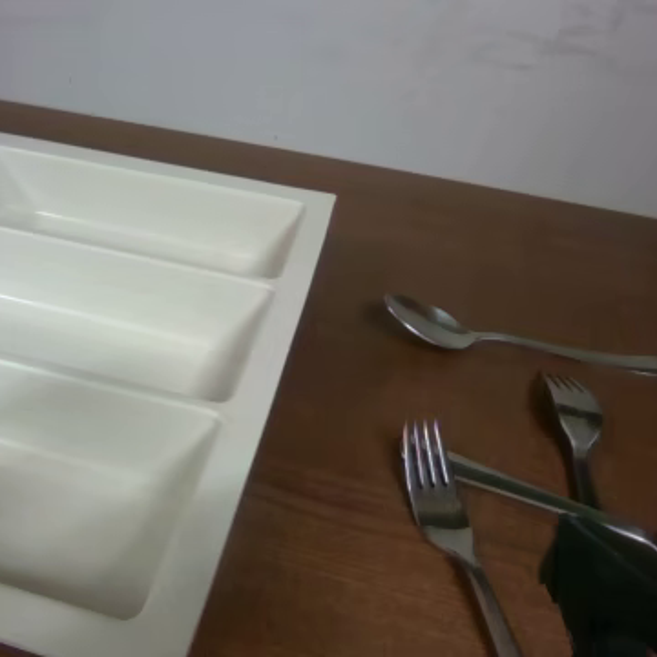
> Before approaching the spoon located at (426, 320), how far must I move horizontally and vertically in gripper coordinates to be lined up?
Right by 10.2 cm and down by 8.1 cm.
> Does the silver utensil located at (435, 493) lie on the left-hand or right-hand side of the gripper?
Right.
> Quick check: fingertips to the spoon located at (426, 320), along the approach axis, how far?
27.1 cm.
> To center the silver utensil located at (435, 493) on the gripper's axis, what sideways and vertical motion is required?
Right by 8.4 cm and down by 12.3 cm.
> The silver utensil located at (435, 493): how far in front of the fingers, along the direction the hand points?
15.7 cm.
